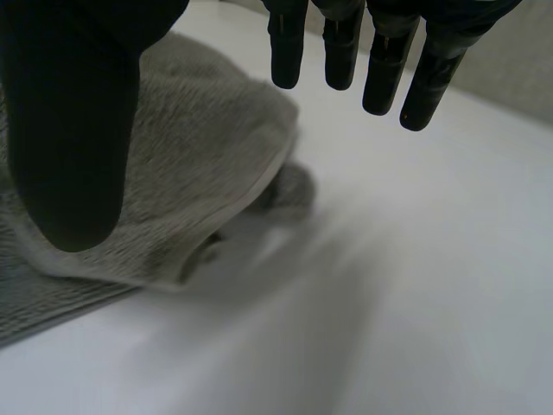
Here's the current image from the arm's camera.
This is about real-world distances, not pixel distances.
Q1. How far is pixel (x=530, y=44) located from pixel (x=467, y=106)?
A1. Approximately 12.6 centimetres.

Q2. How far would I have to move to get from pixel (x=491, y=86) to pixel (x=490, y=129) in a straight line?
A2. Approximately 14.3 centimetres.

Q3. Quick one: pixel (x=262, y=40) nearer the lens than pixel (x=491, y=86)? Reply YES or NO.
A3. NO.

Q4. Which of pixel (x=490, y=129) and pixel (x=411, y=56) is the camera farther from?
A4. Pixel (x=411, y=56).

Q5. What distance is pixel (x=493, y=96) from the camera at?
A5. Approximately 59.6 centimetres.

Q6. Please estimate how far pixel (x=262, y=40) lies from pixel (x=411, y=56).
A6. Approximately 29.7 centimetres.

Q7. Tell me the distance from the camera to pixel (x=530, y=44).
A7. Approximately 53.7 centimetres.

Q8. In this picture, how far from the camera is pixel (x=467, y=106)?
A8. Approximately 56.9 centimetres.

